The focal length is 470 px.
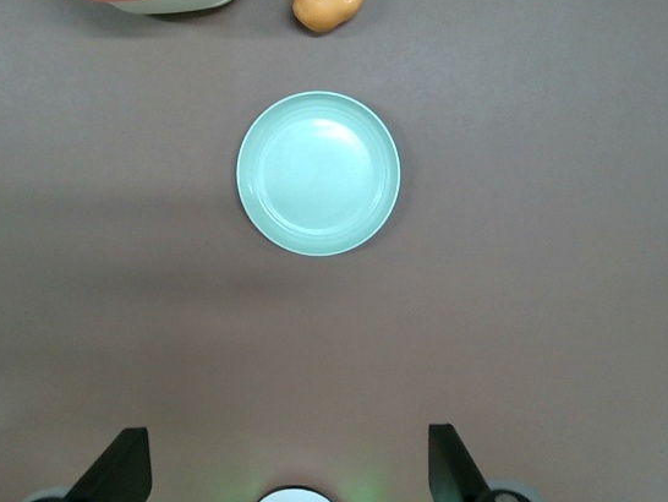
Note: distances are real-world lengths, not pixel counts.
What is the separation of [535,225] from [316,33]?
368 millimetres

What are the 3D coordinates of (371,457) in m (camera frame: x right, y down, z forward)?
(0.056, 0.311, 0.704)

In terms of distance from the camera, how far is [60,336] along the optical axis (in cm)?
65.6

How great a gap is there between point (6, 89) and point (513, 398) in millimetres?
794

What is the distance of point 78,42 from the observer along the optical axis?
56.0 cm

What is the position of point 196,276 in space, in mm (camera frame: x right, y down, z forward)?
(-187, 34, 636)

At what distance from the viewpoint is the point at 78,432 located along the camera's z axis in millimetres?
696

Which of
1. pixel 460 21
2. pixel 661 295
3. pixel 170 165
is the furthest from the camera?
pixel 661 295

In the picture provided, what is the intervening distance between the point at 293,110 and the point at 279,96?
0.084 ft

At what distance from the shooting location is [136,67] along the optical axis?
56.9 centimetres

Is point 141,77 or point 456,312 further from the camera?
point 456,312

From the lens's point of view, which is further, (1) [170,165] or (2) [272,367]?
(2) [272,367]

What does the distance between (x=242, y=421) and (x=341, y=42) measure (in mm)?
537

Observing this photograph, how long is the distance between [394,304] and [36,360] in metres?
0.522

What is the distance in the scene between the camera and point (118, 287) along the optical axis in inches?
25.16

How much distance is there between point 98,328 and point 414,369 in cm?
45.1

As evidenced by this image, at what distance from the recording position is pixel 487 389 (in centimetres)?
68.2

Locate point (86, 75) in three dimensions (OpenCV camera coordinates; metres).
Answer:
(-0.304, -0.216, 0.570)

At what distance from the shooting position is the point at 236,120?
586mm

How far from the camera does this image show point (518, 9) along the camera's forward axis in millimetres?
556

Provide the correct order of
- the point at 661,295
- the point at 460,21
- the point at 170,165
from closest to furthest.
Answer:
the point at 460,21 → the point at 170,165 → the point at 661,295

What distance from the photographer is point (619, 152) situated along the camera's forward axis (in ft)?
1.960

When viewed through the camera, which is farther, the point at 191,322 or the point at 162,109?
the point at 191,322
